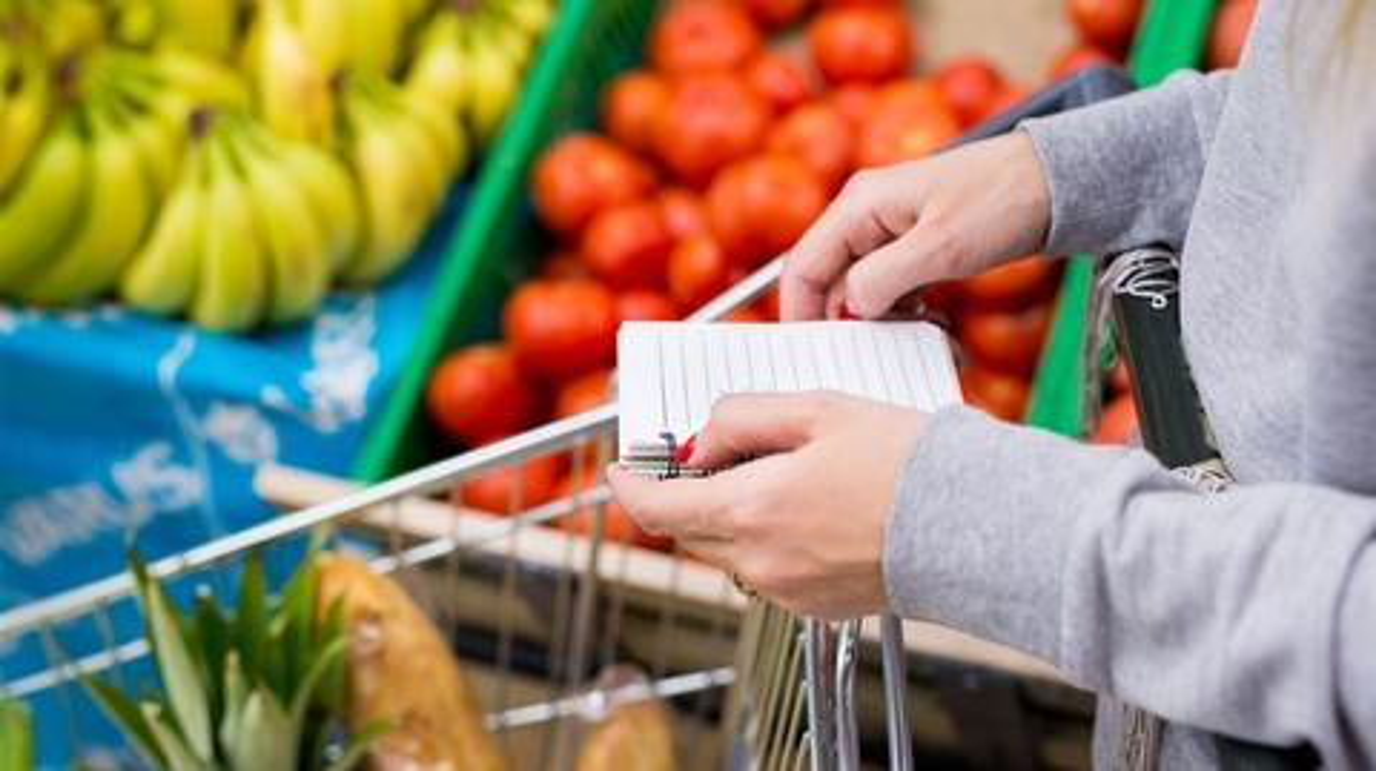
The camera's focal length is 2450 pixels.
Prompt: Tell me how far into the scene the tomato at pixel (586,182) sits, measured from the camera. Report lengths in metres. Answer in JSON.
Response: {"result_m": 1.77}

Prompt: Report the depth value at the banana at pixel (227,253). Report lengths in metres. Answer in JSON.
Response: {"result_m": 1.68}

Prompt: Is the banana bunch at pixel (247,230) nearer to the point the photo was taken from than the white notepad at pixel (769,365)? Answer in JSON.
Response: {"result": false}

